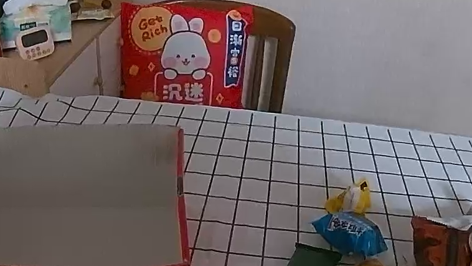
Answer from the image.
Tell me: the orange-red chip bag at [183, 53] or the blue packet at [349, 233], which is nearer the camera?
The blue packet is nearer the lens.
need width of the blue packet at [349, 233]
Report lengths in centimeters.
Roughly 4.5 centimeters.
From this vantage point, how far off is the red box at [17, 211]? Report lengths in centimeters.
51.0 centimeters or so.
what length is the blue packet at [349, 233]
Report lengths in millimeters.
I'd say 77 millimeters.
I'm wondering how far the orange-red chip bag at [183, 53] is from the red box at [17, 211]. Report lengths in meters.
Just about 0.746 meters.
